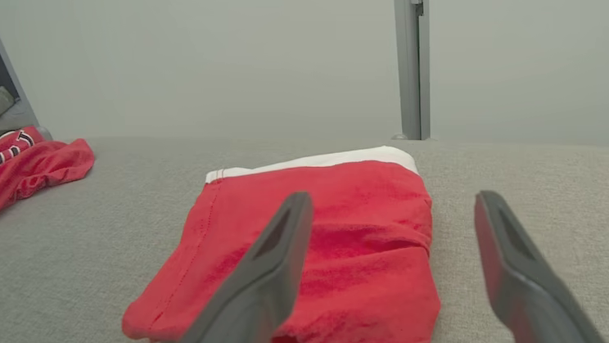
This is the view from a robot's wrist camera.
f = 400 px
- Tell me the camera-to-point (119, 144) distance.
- about 591 millimetres
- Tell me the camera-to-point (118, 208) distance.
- about 406 millimetres
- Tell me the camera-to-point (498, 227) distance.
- about 85 millimetres
